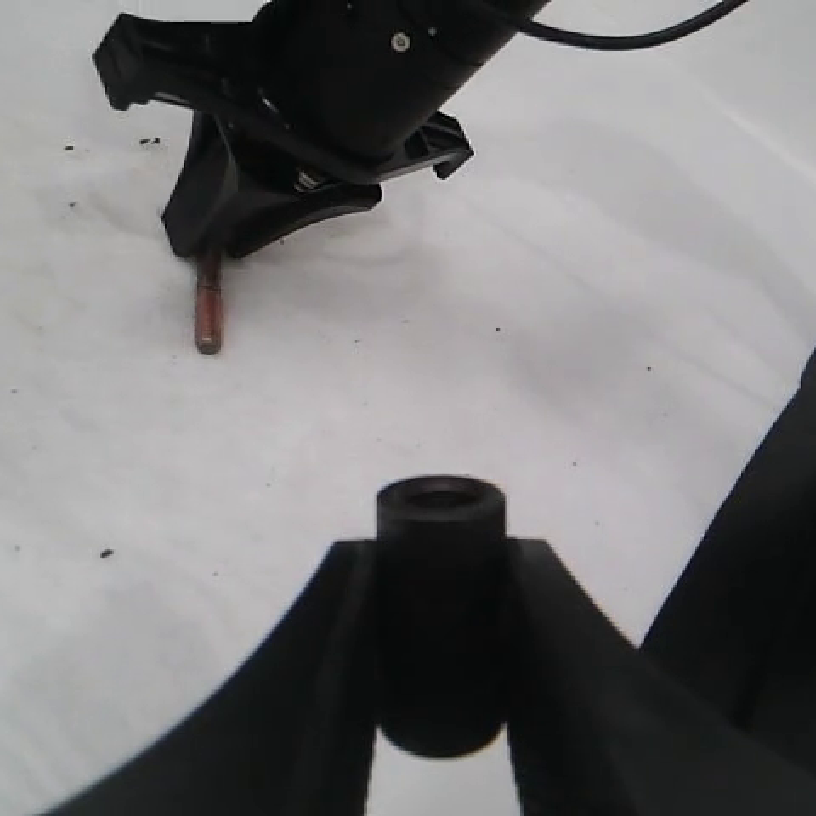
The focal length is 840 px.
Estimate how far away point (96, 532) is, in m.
0.242
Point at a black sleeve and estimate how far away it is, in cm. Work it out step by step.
Location: (441, 617)
Opposite edges: (432, 757), (445, 477)
Size in the image = sqrt((445 - 432)^2 + (757 - 477)^2) = 280 px
Real size: about 3.6 cm
Distance = focal length * real size / size in the image = 840 * 3.6 / 280 = 10.8 cm
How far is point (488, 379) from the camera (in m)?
0.366
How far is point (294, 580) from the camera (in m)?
0.259
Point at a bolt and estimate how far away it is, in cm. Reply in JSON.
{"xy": [209, 317], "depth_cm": 31.2}
